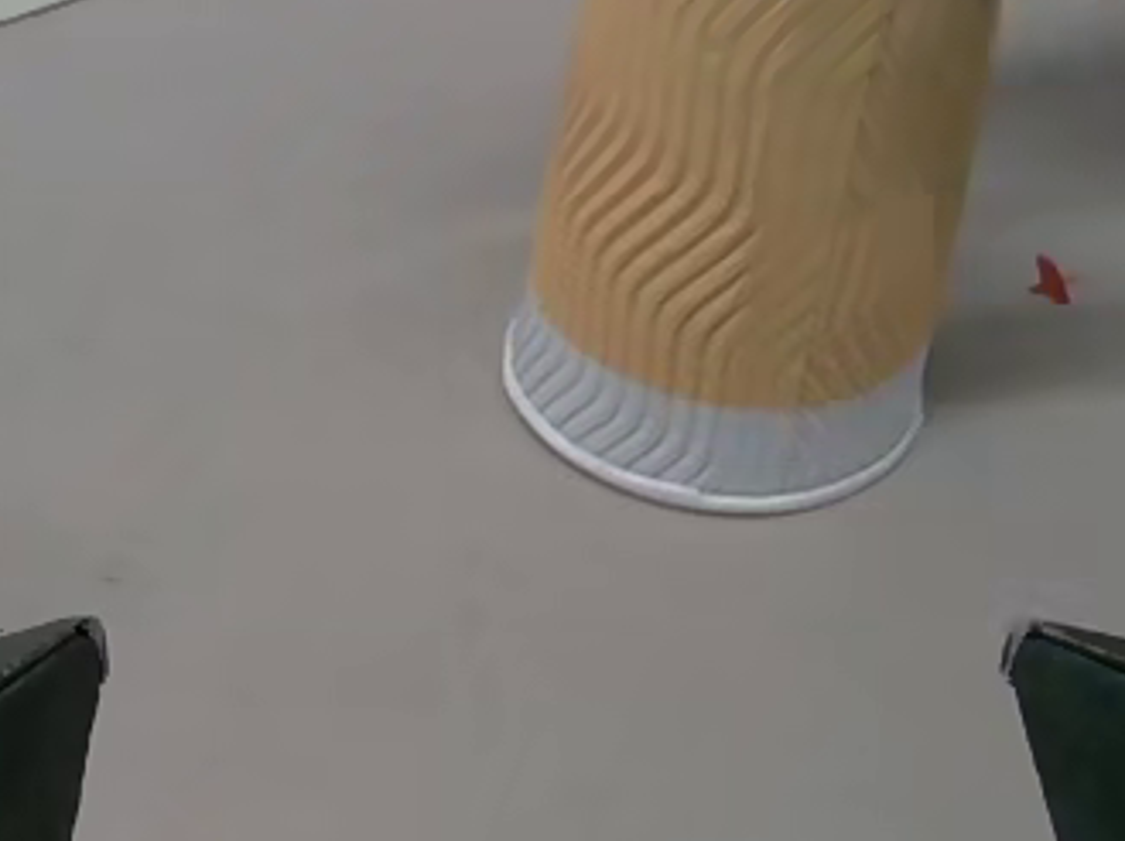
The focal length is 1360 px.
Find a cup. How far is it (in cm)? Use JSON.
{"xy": [788, 29], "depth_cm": 17.3}
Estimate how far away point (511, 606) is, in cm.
20.1
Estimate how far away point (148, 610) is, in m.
0.200
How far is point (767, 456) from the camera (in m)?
0.212
